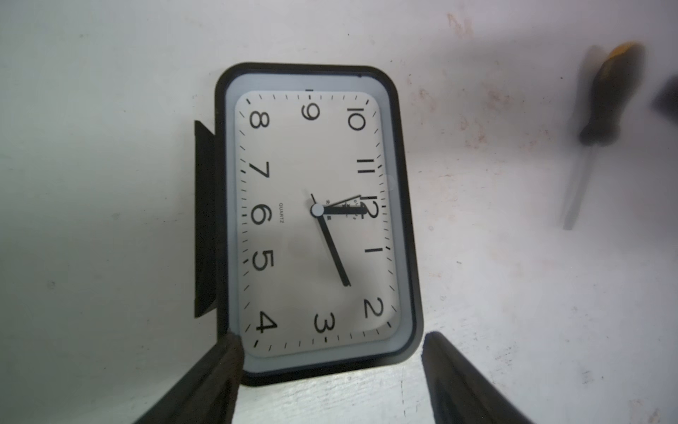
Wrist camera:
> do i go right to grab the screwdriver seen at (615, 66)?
yes
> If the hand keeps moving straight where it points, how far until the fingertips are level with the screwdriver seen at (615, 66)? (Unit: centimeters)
About 15.6 centimeters.
